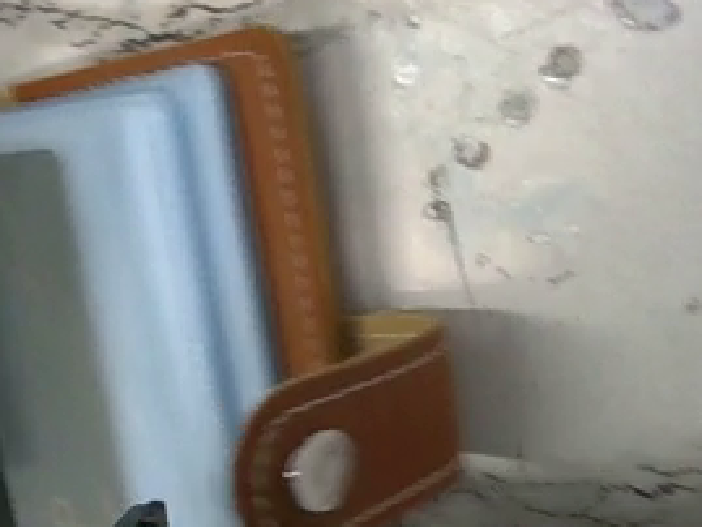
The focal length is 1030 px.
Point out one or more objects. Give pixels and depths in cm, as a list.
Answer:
- snap strap (345, 463): 12.6 cm

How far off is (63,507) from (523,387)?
8.4 centimetres

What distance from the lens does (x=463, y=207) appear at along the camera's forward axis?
14.3 cm

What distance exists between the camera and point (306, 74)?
151mm

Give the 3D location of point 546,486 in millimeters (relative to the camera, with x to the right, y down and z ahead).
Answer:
(27, 31, 144)

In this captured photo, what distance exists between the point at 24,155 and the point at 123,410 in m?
0.04

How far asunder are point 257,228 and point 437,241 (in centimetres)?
2.5

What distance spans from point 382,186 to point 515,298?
25 mm

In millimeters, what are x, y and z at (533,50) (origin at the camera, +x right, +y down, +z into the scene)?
(23, -26, 134)

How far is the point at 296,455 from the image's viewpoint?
122 mm

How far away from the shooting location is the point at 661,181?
0.13m

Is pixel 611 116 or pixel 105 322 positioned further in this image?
pixel 105 322

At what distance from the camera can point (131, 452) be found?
16.2 cm

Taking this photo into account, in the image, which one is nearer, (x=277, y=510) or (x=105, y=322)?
(x=277, y=510)

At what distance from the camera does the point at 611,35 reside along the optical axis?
0.423ft

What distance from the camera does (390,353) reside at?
0.13m

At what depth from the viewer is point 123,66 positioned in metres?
0.16

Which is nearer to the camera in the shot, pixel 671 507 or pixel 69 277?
pixel 671 507
